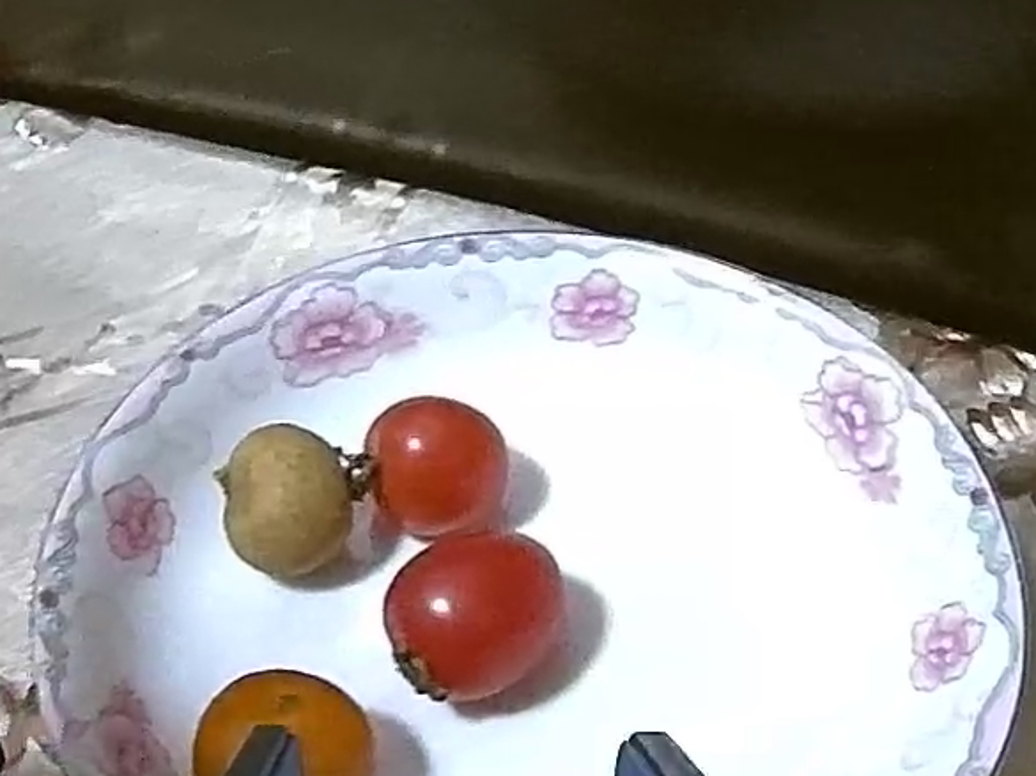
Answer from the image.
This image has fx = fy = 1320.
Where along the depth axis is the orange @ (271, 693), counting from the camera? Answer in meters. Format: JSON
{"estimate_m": 0.217}
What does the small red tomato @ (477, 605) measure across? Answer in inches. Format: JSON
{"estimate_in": 1.3}
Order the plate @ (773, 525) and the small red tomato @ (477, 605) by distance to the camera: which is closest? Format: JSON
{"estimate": "small red tomato"}
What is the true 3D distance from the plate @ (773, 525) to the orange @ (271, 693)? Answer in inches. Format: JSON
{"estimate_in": 4.4}
